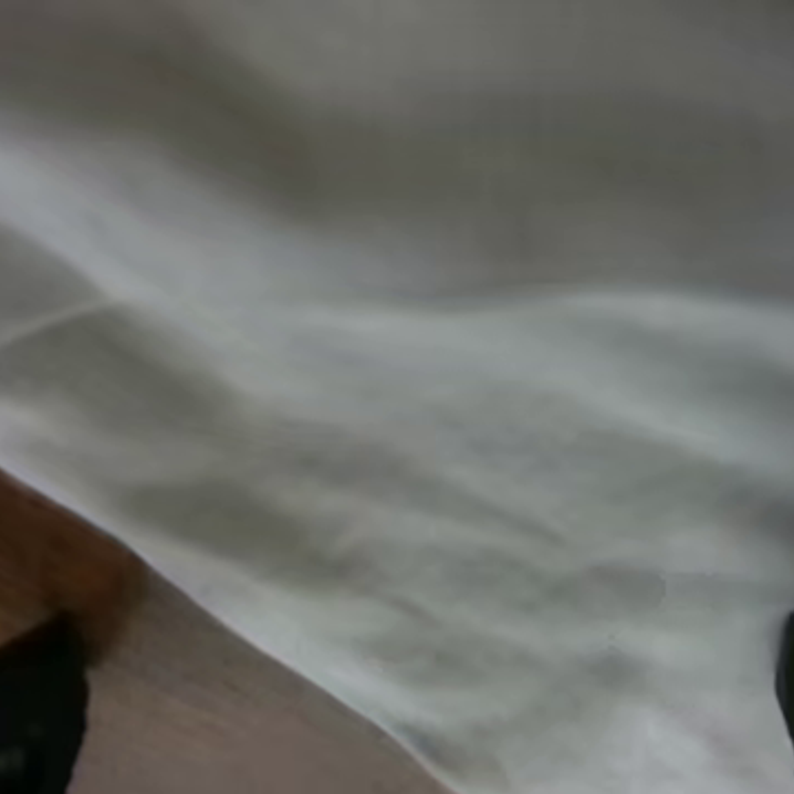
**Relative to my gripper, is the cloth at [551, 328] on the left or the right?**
right

